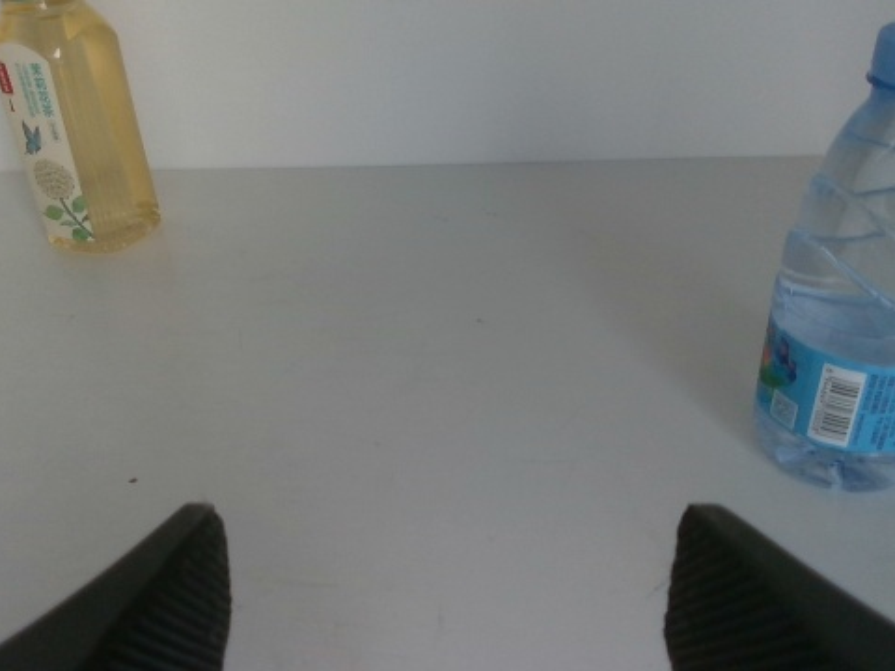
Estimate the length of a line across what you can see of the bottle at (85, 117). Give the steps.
True span ≈ 7.0 cm
Opposite edges: (13, 136), (132, 106)
Span in the image = √((132 − 13)² + (136 − 106)²) = 123 px
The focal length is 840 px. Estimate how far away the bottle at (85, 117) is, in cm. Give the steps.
Depth = focal length × true span / span in the image = 840 × 7.0 / 123 = 47.8 cm
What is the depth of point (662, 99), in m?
0.579
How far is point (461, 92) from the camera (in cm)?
59.0
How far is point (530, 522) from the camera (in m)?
0.324
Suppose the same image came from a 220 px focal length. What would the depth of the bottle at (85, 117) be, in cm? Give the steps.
Depth = focal length × true span / span in the image = 220 × 7.0 / 123 = 12.5 cm
